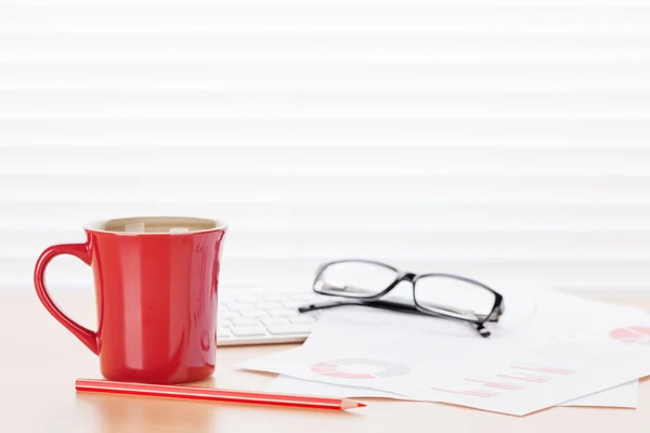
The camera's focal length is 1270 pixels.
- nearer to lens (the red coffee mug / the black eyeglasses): the red coffee mug
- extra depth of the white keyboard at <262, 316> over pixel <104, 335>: 15.8 centimeters
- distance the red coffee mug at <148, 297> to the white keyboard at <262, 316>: 18.3 centimeters
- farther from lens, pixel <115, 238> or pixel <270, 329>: pixel <270, 329>
